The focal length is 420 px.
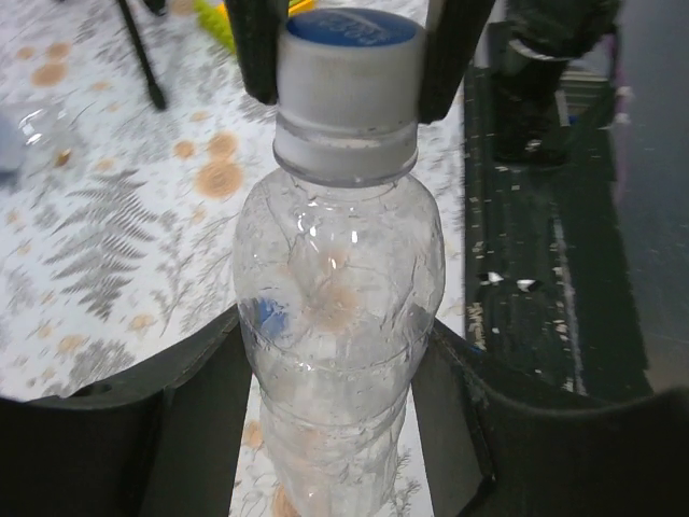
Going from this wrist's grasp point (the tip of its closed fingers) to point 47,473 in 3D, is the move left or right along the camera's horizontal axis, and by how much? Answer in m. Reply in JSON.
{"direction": "left", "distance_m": 0.032}

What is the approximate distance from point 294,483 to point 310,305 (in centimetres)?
8.6

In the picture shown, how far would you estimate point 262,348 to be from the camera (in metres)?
0.111

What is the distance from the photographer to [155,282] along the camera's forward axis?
36.7cm

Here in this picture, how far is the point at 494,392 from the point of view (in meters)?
0.073

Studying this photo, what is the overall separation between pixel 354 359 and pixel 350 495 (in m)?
0.082

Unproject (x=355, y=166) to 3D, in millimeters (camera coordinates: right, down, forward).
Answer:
(4, -19, 84)

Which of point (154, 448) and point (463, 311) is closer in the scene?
point (154, 448)

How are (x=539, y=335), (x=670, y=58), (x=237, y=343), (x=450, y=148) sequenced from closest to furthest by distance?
(x=237, y=343) → (x=539, y=335) → (x=450, y=148) → (x=670, y=58)

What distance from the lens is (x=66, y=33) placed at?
0.512 meters

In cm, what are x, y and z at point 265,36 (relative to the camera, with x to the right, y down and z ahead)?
(-1.2, -4.0, 7.4)

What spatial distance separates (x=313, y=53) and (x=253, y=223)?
4.4cm

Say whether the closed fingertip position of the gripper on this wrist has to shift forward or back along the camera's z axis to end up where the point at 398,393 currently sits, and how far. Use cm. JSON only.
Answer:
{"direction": "back", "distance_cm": 2.9}

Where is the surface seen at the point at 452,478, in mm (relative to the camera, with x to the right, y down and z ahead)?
(24, 45, 87)

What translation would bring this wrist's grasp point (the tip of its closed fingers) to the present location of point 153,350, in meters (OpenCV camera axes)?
(-0.146, 0.053, 0.190)

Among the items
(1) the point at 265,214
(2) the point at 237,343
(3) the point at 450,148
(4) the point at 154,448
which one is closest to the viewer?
(4) the point at 154,448

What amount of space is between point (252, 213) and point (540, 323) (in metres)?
0.315

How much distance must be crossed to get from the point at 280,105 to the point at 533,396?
0.231 ft

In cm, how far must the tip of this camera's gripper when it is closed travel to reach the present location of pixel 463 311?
23.2

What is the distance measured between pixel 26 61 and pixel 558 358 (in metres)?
0.645

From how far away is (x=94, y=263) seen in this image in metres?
0.376

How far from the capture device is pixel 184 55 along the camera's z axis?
48.9 cm

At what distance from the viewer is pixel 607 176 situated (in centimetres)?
40.4

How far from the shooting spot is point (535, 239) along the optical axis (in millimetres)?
380

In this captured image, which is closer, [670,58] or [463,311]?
[463,311]

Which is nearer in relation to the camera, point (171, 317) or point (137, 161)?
point (171, 317)

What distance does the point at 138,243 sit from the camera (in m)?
0.383
